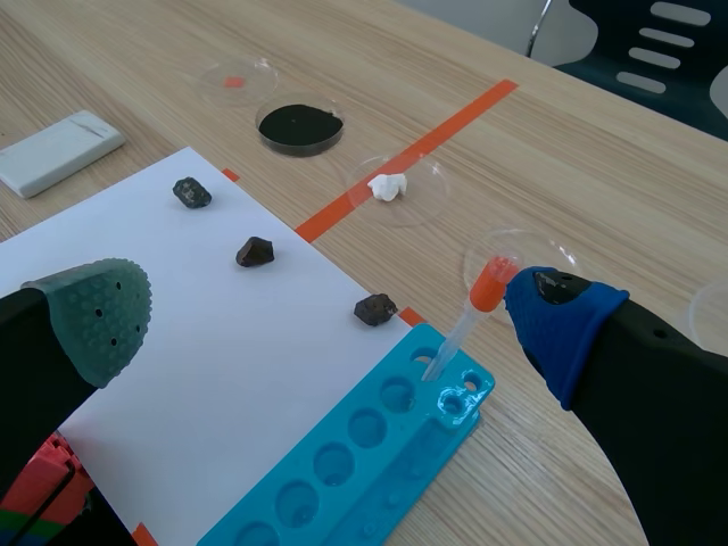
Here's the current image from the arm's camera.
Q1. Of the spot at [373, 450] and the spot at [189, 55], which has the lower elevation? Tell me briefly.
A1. Of the spot at [373, 450] and the spot at [189, 55], the spot at [189, 55] is lower.

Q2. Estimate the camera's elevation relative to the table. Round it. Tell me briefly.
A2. The lens's height over the table is 28 centimetres.

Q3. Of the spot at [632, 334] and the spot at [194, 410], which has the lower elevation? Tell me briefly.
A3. Of the spot at [632, 334] and the spot at [194, 410], the spot at [194, 410] is lower.

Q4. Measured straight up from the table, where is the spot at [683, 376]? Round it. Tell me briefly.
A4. Measured up from the table, the spot at [683, 376] is at 22 centimetres.

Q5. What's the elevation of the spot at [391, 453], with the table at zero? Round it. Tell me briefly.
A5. Measured up from the table, the spot at [391, 453] is at 7 centimetres.

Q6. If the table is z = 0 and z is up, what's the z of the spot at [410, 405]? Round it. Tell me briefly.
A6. Relative to the table, the height of the spot at [410, 405] is 7 centimetres.

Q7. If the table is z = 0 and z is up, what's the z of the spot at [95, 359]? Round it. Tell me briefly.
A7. The spot at [95, 359] is 19 centimetres above the table.

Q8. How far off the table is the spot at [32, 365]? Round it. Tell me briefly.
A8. The spot at [32, 365] is 20 centimetres above the table.

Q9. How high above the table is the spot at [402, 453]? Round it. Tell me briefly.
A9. The spot at [402, 453] is 7 centimetres above the table.

